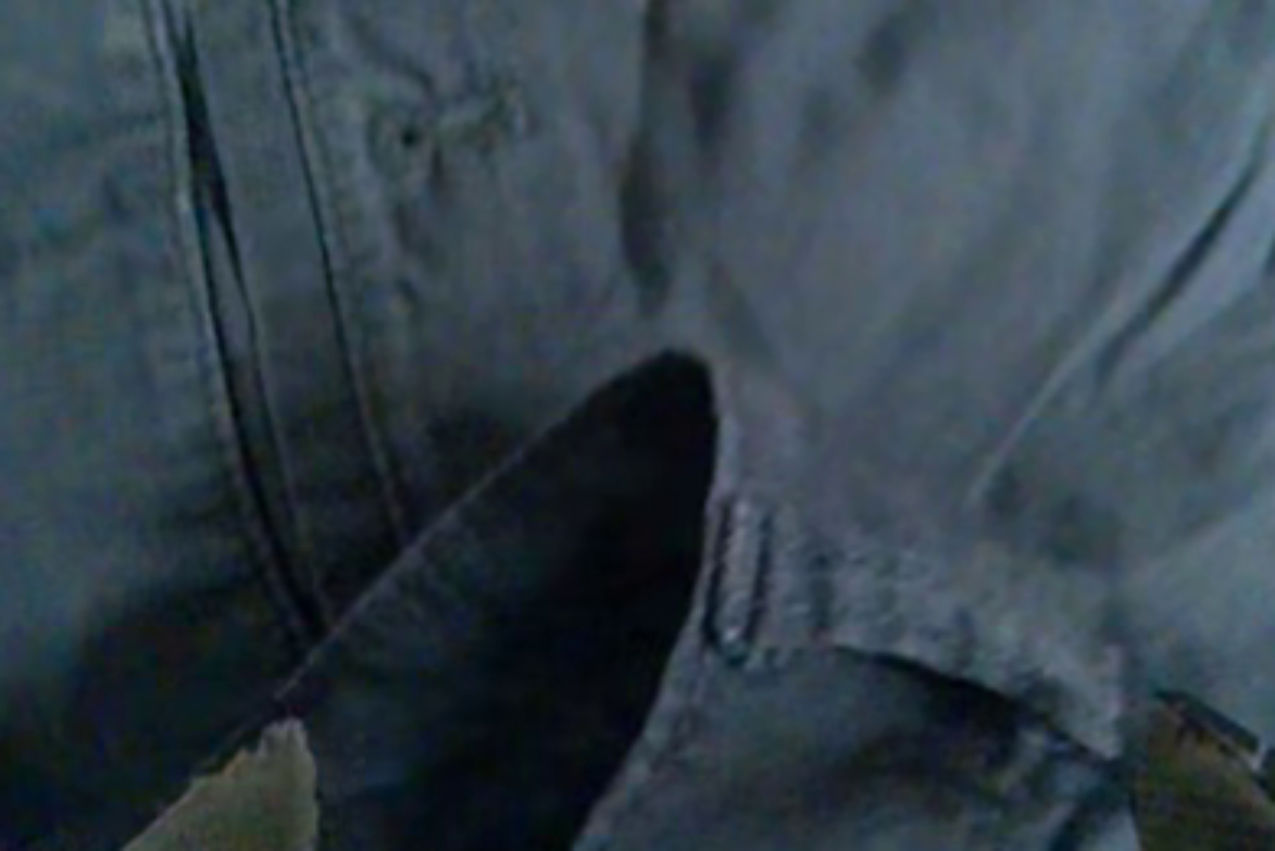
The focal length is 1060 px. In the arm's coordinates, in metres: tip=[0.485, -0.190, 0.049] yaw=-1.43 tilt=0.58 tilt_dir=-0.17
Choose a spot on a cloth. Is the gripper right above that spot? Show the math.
Cloth: at (1155, 138)
Spot straight below the gripper: (650, 653)
Error right in the image ≈ 0.081 m
Error up in the image ≈ 0.081 m
Image right, in the arm's axes = (cos(yaw), sin(yaw)) = (cos(-1.43), sin(-1.43)) = (0.140, -0.990)
Image up, in the arm's axes = (-sin(yaw), cos(yaw)) = (0.990, 0.140)
Move = error right × image right + error up × image up = 0.081 × (0.140, -0.990) + 0.081 × (0.990, 0.140) = (0.092, -0.069) m
New position = tip + move = (0.485, -0.190) + (0.092, -0.069) = (0.577, -0.259) m
Length of the move = √(0.092² + (-0.069)²) = 0.115 m
Lined up (within 0.02 m)? 0.115 ≥ 0.02, so no
